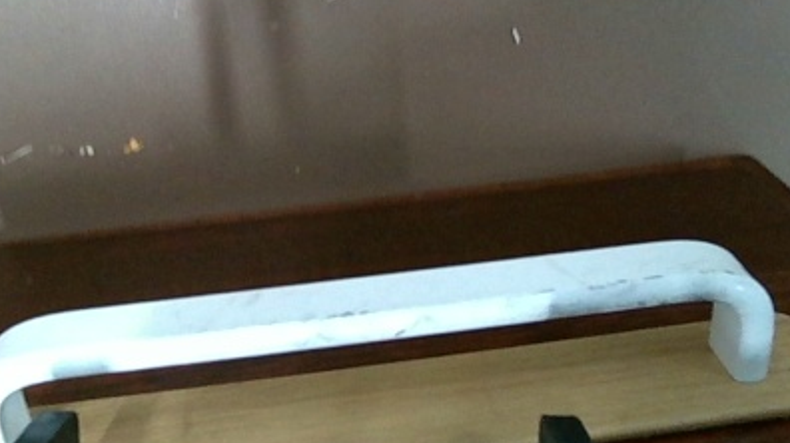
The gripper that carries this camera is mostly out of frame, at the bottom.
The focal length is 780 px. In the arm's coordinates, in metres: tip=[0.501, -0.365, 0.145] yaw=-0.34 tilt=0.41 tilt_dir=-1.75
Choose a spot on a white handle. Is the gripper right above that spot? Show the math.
White handle: pixel (268, 322)
Where the gripper would land: (300, 117)
Gap right in the image ≈ -0.007 m
Gap up in the image ≈ 0.025 m, ignoring height (the point only appears below the landing spot because of the viewpoint)
Image right, in the arm's axes = (cos(yaw), sin(yaw)) = (cos(-0.34), sin(-0.34)) = (0.943, -0.333)
Image up, in the arm's axes = (-sin(yaw), cos(yaw)) = (0.333, 0.943)
Move = gap right * image right + gap up * image up = -0.007 * (0.943, -0.333) + 0.025 * (0.333, 0.943) = (0.002, 0.026) m
New position = tip + move = (0.501, -0.365) + (0.002, 0.026) = (0.503, -0.339) m
Length of the move = sqrt(0.002^2 + 0.026^2) = 0.026 m
Lined up (within 0.02 m)? 0.026 >= 0.02, so no
